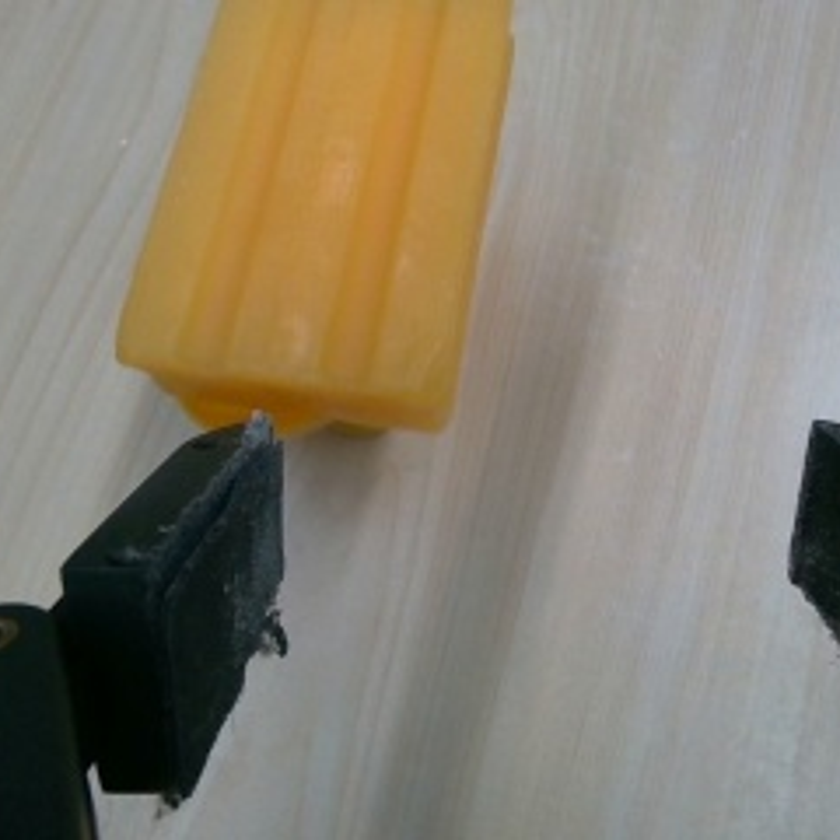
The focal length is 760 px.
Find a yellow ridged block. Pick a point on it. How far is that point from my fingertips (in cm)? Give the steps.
Where the fingertips would meet: pixel (537, 470), depth ≈ 11.4 cm
Yellow ridged block: pixel (295, 316), depth ≈ 15.7 cm
Ahead = object depth - fingertip depth = 15.7 - 11.4 = 4.3 cm
Right of the fingertips ≈ -4.6 cm
Down from the fingertips ≈ -2.9 cm
Straight-line distance = √(ahead² + right² + down²) = √(4.3² + (-4.6)² + (-2.9)²) = 6.9 cm
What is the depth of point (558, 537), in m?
0.225
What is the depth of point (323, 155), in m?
0.167
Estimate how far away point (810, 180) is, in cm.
25.2
